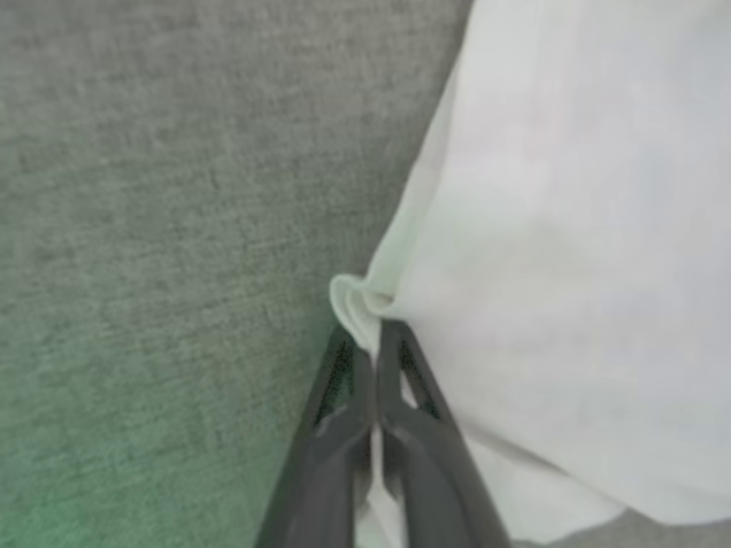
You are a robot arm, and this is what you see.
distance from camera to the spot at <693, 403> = 104 millimeters
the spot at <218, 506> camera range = 92 millimeters
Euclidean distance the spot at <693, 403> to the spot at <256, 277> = 85 millimeters
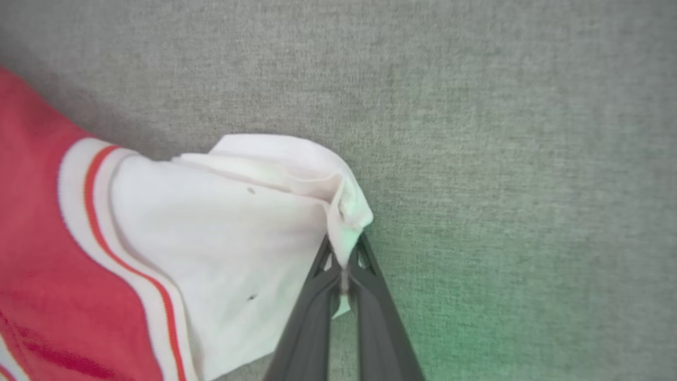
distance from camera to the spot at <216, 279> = 104 millimeters
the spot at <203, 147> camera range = 105 millimeters
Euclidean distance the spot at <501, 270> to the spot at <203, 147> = 121 millimeters
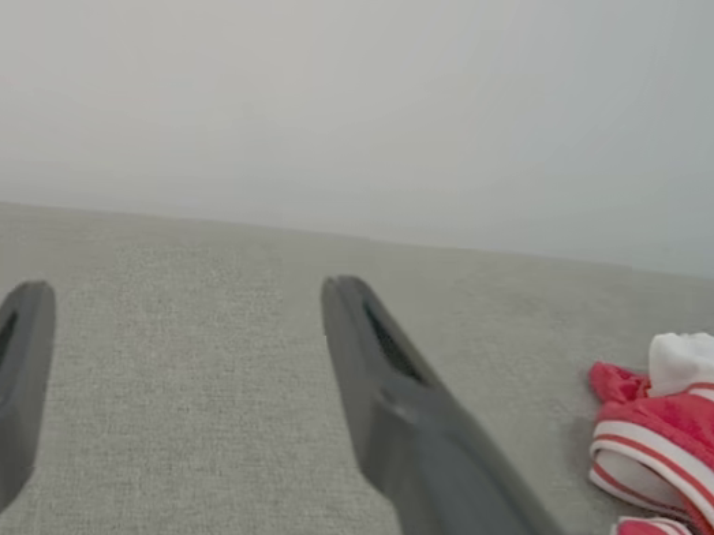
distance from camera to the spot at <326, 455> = 307 millimeters
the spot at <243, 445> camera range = 299 millimeters
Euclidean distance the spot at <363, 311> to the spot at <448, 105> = 617 millimeters
